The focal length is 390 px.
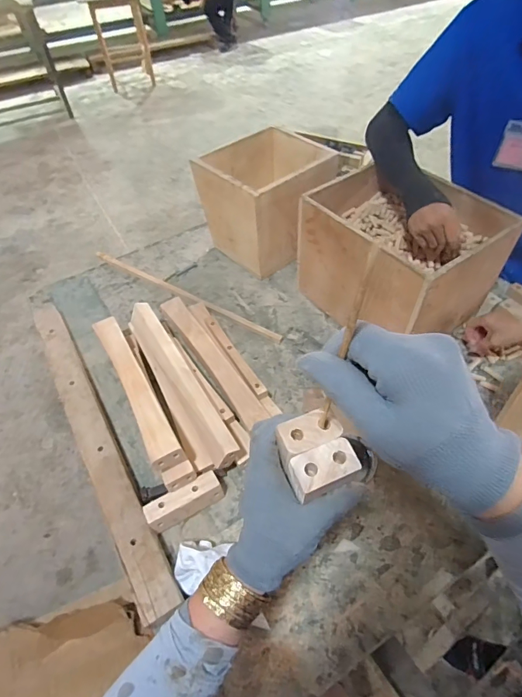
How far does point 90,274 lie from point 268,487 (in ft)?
3.002

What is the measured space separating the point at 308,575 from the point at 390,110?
0.905 meters

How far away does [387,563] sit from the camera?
1.885 feet

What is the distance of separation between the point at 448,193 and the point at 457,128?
0.186 meters

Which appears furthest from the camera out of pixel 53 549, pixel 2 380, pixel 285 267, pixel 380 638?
pixel 2 380

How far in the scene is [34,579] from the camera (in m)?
1.315

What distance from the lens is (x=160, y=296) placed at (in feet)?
3.209

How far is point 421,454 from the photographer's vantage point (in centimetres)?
20.0

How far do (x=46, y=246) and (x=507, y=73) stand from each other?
251.2cm

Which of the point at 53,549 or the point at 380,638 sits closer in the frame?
the point at 380,638

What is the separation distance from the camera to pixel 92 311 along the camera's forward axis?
37.58 inches

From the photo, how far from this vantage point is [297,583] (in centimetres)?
56.3

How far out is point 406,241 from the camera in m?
0.840

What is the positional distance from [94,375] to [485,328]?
78.9 cm

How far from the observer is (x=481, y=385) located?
76.0cm

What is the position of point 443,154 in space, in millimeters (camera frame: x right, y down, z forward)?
(404, -426, 891)

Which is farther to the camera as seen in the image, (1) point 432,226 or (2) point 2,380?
(2) point 2,380

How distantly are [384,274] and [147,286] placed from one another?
59.2cm

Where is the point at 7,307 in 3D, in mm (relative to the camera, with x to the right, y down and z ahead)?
(-1390, -217, 2188)

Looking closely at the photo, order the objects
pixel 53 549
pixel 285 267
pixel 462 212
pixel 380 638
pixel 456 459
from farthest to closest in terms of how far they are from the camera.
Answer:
pixel 53 549
pixel 285 267
pixel 462 212
pixel 380 638
pixel 456 459

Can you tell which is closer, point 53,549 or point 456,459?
point 456,459

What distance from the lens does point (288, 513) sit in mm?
306

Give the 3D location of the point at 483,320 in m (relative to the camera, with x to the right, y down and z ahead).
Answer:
(0.428, -0.053, 0.755)
